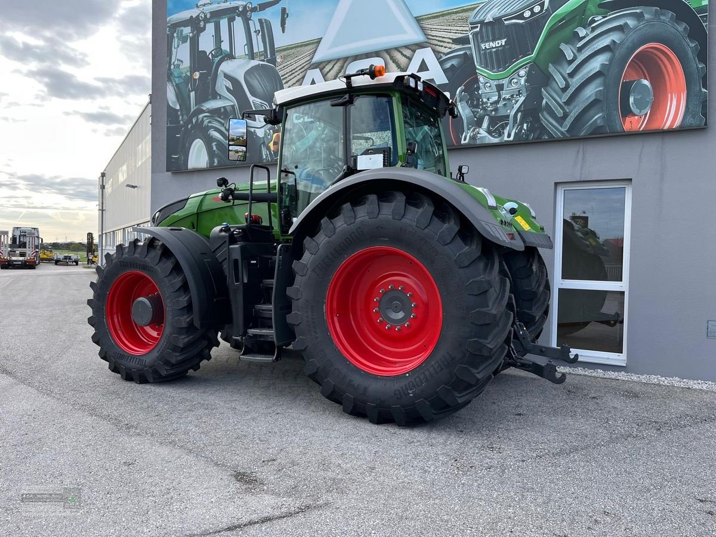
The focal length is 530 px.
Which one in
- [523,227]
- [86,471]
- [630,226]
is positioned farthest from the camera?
[630,226]

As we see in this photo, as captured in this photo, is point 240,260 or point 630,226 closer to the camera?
point 240,260

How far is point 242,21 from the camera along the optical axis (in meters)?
8.02

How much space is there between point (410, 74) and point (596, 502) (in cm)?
306

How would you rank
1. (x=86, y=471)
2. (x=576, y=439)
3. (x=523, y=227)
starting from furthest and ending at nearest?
(x=523, y=227)
(x=576, y=439)
(x=86, y=471)

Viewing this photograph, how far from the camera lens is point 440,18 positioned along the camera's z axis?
6500mm

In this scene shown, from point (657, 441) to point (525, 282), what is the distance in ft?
5.46

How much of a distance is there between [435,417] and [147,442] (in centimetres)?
182

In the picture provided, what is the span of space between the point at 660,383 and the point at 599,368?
604 mm

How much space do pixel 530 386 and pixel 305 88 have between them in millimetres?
3320

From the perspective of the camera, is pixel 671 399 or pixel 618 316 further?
pixel 618 316

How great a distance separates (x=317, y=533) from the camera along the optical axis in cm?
226

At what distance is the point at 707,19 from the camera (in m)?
5.08

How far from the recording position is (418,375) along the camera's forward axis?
3473mm

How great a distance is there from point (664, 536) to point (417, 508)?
3.44 ft

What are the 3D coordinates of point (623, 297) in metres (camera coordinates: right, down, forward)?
(2.79, 0.30, 5.62)

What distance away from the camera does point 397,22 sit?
6.80m

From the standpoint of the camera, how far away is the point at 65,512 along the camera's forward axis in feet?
7.89

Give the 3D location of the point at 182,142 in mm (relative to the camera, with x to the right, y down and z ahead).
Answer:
(-2808, -2023, 8570)

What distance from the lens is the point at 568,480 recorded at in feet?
9.29

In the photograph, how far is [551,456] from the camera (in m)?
3.18

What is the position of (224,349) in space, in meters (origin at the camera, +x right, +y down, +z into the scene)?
(-1.62, 0.99, 6.49)

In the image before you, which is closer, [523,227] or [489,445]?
[489,445]
